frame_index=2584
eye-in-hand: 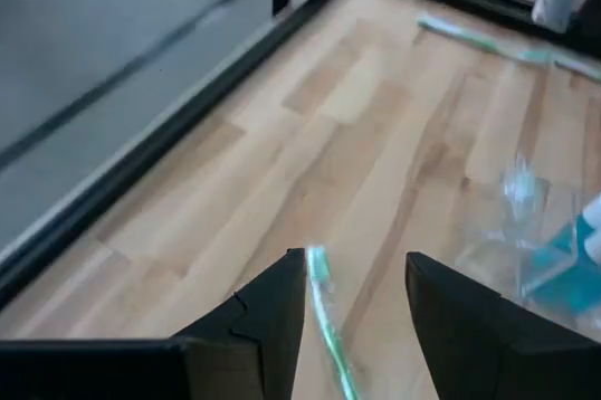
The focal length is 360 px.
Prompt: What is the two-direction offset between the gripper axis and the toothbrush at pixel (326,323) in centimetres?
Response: 1 centimetre to the left / 13 centimetres down.

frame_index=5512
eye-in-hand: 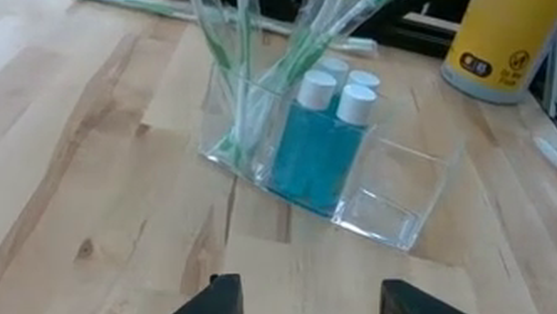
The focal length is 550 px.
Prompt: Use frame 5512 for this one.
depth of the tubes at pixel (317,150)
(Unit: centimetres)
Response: 34 centimetres.

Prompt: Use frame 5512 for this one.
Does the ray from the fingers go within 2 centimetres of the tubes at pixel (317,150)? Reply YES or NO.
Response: NO.

